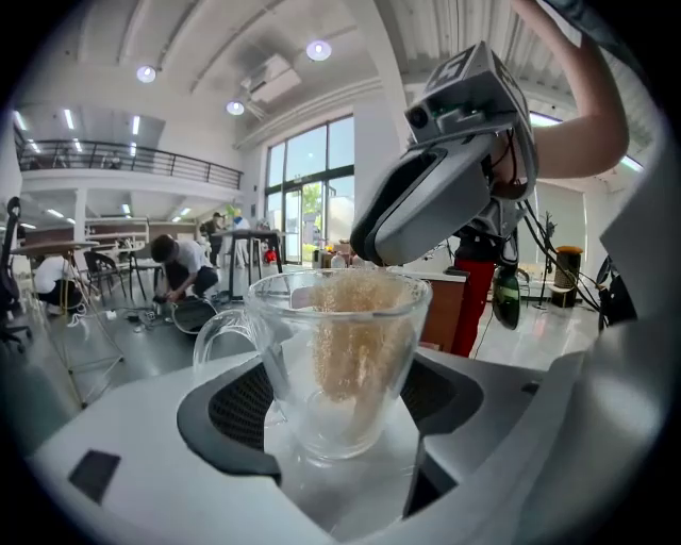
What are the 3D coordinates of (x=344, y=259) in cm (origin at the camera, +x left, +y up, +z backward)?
(-15.7, 20.1, -306.8)

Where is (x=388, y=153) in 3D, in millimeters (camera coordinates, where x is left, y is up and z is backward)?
(-1165, 2555, -2994)

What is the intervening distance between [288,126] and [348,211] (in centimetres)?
361.7

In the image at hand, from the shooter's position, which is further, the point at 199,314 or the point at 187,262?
the point at 187,262

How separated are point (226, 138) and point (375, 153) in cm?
565.4

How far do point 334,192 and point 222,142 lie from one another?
493.0 cm

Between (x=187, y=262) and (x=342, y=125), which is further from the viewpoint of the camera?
(x=342, y=125)

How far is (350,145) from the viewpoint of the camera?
3.657 meters

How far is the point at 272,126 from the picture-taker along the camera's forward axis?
396.3 centimetres

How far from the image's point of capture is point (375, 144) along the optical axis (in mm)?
3081

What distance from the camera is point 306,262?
4743mm

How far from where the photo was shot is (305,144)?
4273 millimetres

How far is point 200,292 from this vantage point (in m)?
1.480

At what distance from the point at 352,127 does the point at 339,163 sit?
3.794 feet

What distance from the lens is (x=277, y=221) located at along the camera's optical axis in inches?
198.06

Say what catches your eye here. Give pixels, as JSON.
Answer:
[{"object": "clear glass cup", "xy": [342, 362]}]

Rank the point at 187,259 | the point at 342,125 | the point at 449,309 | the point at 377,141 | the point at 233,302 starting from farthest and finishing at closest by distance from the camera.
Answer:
the point at 342,125 > the point at 377,141 > the point at 233,302 > the point at 187,259 > the point at 449,309

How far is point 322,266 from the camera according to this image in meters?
3.252
